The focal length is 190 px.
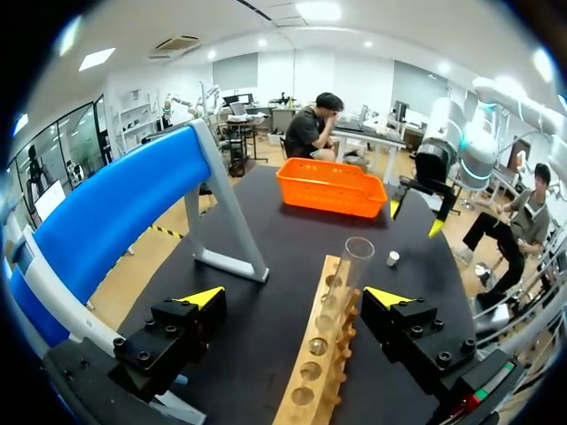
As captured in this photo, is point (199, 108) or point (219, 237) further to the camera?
point (199, 108)

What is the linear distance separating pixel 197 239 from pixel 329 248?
0.272m

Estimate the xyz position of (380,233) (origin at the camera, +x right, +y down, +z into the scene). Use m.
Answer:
(0.222, 0.029, 0.440)

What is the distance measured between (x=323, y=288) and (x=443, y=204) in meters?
0.275

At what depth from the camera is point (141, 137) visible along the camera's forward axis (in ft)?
9.651

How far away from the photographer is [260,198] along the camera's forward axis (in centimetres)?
54.5

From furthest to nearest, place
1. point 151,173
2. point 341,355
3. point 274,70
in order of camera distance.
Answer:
point 274,70 → point 341,355 → point 151,173

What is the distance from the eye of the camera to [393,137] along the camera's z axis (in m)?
1.468

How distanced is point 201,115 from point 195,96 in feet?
10.813

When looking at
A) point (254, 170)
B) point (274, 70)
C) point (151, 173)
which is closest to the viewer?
point (151, 173)

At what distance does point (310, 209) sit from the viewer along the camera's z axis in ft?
1.674

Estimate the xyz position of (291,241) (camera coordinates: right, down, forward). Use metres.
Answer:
(-0.002, 0.043, 0.414)

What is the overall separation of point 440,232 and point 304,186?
440mm

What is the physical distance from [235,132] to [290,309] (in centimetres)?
307.5

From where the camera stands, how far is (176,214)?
1.773 metres

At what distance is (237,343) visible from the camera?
0.766 ft

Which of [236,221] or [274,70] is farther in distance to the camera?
[274,70]

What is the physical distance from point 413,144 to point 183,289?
5.620 metres

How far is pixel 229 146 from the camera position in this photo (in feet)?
7.932

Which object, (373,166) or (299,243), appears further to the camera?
(373,166)

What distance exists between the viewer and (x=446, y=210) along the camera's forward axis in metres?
0.263

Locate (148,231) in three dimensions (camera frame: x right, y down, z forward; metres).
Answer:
(-1.500, 0.102, 1.536)

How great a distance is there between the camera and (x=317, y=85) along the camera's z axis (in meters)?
3.941
